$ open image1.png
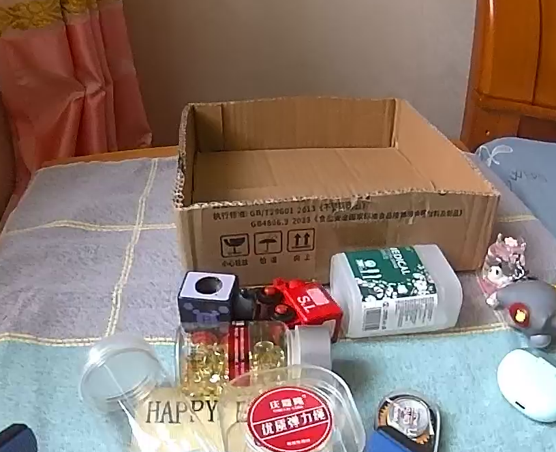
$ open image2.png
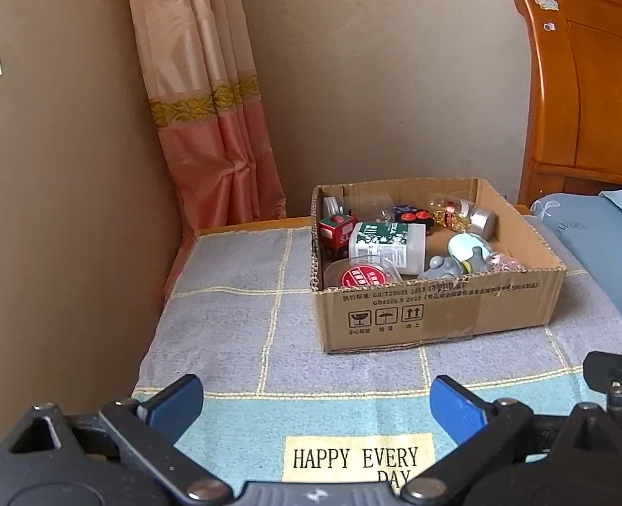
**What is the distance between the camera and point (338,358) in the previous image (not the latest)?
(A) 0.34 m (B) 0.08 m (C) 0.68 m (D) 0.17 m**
(A) 0.34 m

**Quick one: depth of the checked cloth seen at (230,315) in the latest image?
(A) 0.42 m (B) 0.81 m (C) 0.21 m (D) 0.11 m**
(A) 0.42 m

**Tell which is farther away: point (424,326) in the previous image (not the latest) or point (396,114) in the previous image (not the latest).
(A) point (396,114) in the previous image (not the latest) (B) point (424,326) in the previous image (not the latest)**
(A) point (396,114) in the previous image (not the latest)

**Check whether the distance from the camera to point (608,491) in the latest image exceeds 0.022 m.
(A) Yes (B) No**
(A) Yes

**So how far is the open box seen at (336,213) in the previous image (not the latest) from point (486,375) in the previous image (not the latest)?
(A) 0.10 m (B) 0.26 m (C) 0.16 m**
(C) 0.16 m

